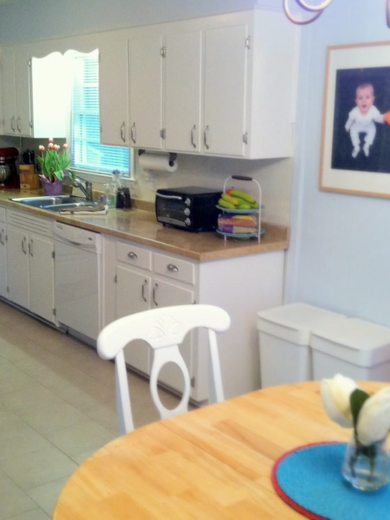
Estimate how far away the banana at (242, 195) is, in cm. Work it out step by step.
Edges: (228, 190), (256, 200)
Real size: about 16.9 cm
Apparent size = sqrt((256 - 228)^2 + (200 - 190)^2) = 30 px
Focal length: about 670 px
Depth = focal length * real size / apparent size = 670 * 16.9 / 30 = 377.4 cm
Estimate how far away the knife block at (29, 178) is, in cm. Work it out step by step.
Edges: (29, 164), (29, 189)
Real size: about 22.5 cm
Apparent size = 189 - 164 = 25 px
Depth = focal length * real size / apparent size = 670 * 22.5 / 25 = 603.0 cm
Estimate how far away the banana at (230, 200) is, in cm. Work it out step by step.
Edges: (220, 196), (239, 204)
Real size: about 11.4 cm
Apparent size = sqrt((239 - 220)^2 + (204 - 196)^2) = 21 px
Depth = focal length * real size / apparent size = 670 * 11.4 / 21 = 363.7 cm
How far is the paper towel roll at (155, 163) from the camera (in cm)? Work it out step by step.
Edges: (138, 162), (177, 163)
Real size: about 26.2 cm
Apparent size = sqrt((177 - 138)^2 + (163 - 162)^2) = 39 px
Depth = focal length * real size / apparent size = 670 * 26.2 / 39 = 450.1 cm
